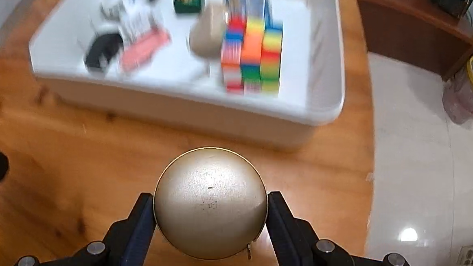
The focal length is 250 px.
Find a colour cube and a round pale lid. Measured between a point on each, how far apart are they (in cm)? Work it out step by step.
Colour cube: at (251, 50), depth ≈ 21.1 cm
Round pale lid: at (211, 204), depth ≈ 10.5 cm
Offset across the image ≈ 10.9 cm
Depth offset = 21.1 − 10.5 = 10.6 cm
Total distance = √(offset across the image² + depth offset²) = √(10.9² + 10.6²) = 15.2 cm
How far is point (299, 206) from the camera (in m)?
0.209
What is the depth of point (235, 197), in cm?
10.6
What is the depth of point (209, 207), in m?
0.105
